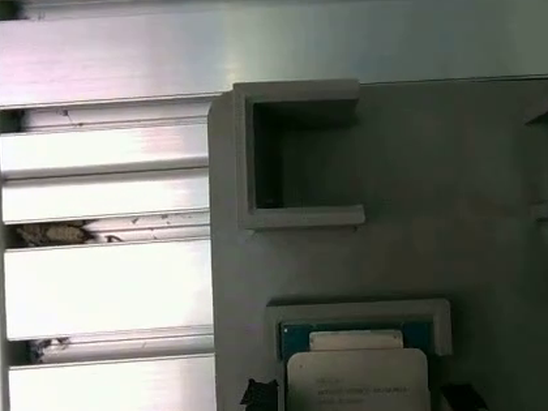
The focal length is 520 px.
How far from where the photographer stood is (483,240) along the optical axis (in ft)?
0.545

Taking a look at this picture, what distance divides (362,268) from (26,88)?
131 mm

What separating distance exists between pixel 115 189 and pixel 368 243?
0.089m

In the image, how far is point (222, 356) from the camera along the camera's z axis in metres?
0.172

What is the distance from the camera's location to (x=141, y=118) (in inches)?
7.32

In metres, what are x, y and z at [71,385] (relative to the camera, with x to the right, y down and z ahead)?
(-0.068, 0.061, 0.182)

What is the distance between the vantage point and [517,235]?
165 mm

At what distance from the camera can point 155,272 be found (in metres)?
0.181

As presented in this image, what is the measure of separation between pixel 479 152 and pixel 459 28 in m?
0.045

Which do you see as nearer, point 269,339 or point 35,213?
point 269,339

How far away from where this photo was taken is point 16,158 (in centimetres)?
18.7

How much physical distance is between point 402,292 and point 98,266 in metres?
0.103

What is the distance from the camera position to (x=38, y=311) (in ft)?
0.603

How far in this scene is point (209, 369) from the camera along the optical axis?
0.581 feet

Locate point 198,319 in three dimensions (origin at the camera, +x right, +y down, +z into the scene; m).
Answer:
(-0.025, 0.039, 0.179)

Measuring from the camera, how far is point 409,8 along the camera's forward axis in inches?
6.98

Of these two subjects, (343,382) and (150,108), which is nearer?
(343,382)

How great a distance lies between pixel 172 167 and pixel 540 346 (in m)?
0.139

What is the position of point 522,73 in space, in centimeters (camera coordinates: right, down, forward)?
(8.8, -4.7, 17.3)

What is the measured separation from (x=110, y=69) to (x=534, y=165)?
0.149m

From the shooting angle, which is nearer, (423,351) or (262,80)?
(423,351)
